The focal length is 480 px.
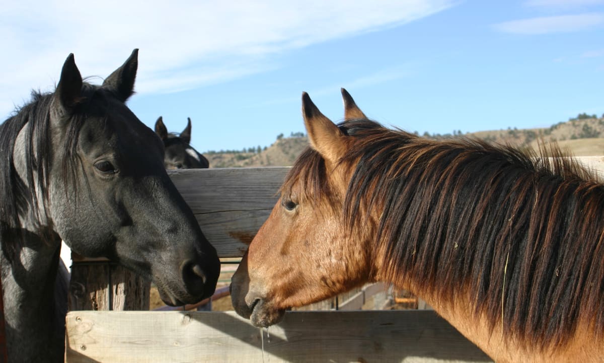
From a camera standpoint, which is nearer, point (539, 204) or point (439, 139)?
point (539, 204)

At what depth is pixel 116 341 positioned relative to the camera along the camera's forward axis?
2654 mm

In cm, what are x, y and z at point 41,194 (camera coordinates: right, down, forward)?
(-150, 7, 273)

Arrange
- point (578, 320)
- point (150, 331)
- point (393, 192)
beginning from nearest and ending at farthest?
point (578, 320) → point (393, 192) → point (150, 331)

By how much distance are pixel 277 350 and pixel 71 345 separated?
117 centimetres

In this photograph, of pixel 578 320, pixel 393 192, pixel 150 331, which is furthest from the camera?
pixel 150 331

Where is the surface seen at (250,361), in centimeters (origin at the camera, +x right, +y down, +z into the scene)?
(-28, 98, 259)

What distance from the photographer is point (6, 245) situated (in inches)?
109

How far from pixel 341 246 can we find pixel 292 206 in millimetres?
334

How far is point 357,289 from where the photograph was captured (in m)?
2.61

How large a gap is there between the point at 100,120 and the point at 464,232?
206cm

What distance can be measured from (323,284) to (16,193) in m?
1.87

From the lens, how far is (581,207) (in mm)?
1869

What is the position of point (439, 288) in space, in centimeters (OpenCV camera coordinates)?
(60, 46, 207)

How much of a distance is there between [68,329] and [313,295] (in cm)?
144

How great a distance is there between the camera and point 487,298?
1963 millimetres

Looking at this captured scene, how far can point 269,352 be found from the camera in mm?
2596

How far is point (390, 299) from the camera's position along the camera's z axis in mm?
11133

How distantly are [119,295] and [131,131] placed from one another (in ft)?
3.43

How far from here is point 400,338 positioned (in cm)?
255

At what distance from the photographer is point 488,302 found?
1.96m

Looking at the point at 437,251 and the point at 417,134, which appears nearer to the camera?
the point at 437,251

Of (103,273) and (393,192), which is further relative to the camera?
(103,273)
